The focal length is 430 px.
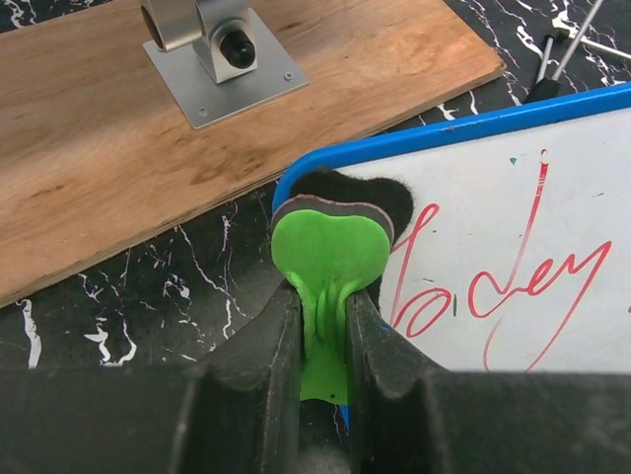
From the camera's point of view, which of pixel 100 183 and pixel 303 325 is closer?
pixel 303 325

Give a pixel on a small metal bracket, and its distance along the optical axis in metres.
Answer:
[215,49], 0.304 metres

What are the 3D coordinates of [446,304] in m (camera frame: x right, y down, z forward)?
(0.047, 0.024, 0.151)

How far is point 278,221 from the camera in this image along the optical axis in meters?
0.122

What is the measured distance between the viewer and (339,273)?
0.398 ft

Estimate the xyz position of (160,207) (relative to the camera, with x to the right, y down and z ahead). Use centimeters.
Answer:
(-10.4, -2.0, 29.1)

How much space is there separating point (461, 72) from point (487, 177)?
27.7 centimetres

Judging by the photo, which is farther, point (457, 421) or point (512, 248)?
point (512, 248)

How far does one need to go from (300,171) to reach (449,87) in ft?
0.900

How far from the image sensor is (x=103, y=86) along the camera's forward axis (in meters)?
0.332

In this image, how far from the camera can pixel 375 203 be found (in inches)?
5.18

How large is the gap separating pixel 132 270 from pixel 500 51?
37.0cm

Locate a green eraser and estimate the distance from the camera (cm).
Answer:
(328, 247), 11.9 cm

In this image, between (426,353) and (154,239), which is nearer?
(426,353)

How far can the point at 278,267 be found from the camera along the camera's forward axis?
0.123m

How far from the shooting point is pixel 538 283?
14.4 centimetres

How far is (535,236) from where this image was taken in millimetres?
135

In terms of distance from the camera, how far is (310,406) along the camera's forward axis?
25.3 cm

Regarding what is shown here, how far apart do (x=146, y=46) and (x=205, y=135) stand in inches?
4.02
